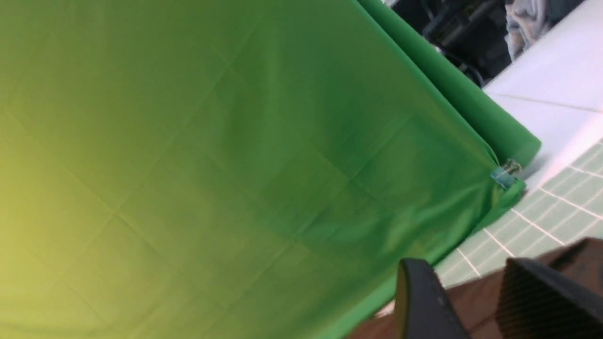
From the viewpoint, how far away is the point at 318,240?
0.72 metres

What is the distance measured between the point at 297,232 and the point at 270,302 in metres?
0.14

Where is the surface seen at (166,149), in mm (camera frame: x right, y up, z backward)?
(-239, 47, -713)

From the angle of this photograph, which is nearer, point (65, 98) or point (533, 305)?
point (533, 305)

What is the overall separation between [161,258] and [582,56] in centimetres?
96.3

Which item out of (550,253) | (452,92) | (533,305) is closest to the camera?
(533,305)

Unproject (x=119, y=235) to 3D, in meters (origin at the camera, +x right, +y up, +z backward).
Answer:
(-0.338, -0.103, -0.763)

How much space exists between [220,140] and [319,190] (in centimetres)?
18.1

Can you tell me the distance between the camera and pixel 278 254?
730 mm

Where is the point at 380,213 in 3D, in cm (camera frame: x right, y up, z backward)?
(11.6, -5.9, -70.3)

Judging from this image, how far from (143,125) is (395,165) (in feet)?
1.36

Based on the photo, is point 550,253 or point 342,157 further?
point 342,157

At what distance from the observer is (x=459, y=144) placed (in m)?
0.66

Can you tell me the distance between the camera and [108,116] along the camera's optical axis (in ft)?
2.33

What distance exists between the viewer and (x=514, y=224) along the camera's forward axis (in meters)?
0.60

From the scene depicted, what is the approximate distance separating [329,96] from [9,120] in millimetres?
546

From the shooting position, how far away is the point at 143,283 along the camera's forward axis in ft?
2.57

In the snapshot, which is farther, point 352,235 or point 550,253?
point 352,235

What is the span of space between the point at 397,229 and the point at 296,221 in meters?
0.17

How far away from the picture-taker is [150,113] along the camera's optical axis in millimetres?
701

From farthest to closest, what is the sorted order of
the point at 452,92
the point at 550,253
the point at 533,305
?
1. the point at 452,92
2. the point at 550,253
3. the point at 533,305

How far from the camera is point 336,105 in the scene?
663 millimetres

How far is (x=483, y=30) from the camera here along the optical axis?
2348 millimetres
